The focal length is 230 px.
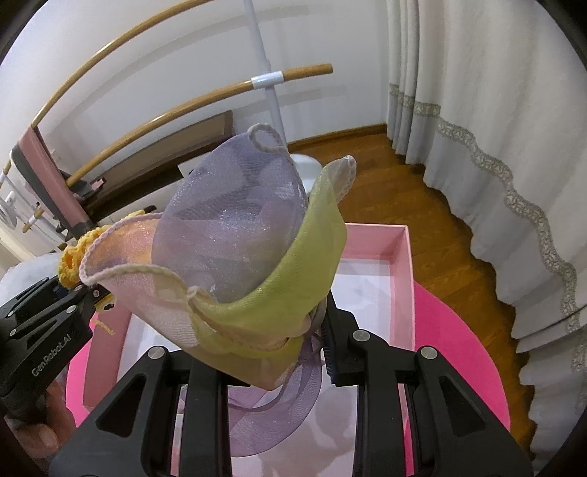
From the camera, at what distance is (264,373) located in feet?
0.22

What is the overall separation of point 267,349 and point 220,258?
0.03 meters

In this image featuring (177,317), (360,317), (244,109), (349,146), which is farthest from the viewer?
(349,146)

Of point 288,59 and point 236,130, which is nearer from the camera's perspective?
point 288,59

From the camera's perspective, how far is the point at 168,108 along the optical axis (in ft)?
3.31

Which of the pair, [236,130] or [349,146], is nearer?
[236,130]

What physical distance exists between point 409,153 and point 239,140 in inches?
52.94

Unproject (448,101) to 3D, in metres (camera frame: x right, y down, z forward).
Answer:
(0.662, -0.562, 0.655)

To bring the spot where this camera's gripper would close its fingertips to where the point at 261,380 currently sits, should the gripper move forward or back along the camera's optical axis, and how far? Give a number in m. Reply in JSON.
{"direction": "back", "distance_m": 0.064}

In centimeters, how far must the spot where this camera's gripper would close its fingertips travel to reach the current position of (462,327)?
15.8

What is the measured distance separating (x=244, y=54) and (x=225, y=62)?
0.11 metres

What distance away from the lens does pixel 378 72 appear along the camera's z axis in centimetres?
108.5

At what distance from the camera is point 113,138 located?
1.00 m

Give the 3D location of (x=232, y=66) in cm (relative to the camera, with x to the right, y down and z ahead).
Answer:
(-31.4, -89.4, 92.9)

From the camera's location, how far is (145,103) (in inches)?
36.48

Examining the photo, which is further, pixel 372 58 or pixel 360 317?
pixel 372 58

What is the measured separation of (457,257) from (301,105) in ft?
4.01

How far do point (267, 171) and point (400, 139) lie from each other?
138.0 centimetres

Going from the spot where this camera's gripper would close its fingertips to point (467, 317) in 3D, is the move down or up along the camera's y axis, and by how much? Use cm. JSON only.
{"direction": "down", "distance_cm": 31.9}

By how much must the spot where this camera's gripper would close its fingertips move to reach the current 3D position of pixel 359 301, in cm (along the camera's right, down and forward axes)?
(5.4, 1.7, 4.5)

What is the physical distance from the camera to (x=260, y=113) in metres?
1.21

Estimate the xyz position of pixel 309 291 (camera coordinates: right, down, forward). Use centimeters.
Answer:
(0.6, 1.8, 7.2)

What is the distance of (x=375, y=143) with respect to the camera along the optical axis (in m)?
1.41

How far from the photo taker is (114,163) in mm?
1120

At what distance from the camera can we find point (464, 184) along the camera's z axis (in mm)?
800

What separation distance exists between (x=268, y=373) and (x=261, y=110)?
4.538 feet

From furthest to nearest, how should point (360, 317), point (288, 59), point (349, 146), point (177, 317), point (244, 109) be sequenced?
point (349, 146) > point (244, 109) > point (288, 59) > point (360, 317) > point (177, 317)
